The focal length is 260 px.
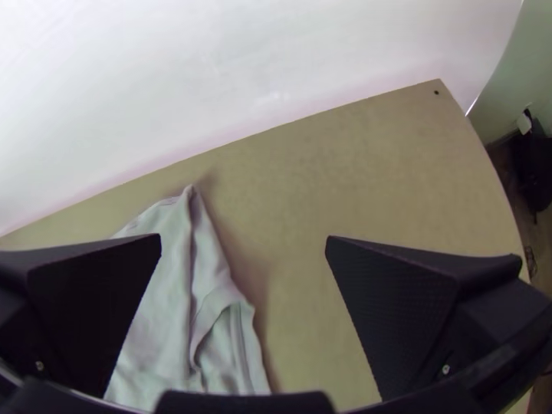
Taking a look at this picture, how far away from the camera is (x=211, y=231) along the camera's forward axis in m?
0.263

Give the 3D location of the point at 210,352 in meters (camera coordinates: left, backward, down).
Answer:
(0.060, -0.228, 0.147)

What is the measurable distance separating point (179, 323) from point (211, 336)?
3.6cm

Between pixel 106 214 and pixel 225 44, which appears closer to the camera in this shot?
pixel 225 44

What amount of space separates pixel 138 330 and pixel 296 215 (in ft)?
0.679

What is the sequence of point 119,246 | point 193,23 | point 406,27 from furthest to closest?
point 406,27, point 193,23, point 119,246

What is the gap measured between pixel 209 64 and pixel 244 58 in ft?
0.110

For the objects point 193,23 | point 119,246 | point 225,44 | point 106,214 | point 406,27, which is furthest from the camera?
point 106,214

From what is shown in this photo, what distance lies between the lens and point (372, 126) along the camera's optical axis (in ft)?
0.858

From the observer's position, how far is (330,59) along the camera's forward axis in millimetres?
248

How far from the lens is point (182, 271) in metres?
0.257

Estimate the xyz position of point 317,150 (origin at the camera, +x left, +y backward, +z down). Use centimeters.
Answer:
(-4.4, -26.6, -5.7)

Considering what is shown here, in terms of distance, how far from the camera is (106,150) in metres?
0.270

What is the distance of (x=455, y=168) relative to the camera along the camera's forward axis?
230mm

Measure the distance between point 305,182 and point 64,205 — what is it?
37.4 centimetres

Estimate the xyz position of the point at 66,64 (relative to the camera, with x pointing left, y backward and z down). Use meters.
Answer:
(0.183, -0.150, -0.122)

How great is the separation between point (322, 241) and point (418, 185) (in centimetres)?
11.2

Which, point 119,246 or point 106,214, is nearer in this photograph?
point 119,246

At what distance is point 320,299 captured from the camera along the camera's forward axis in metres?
0.227

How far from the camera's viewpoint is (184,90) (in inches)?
9.17

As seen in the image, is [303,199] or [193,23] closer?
[193,23]

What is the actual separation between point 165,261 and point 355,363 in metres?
0.218

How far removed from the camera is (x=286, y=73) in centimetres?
25.2
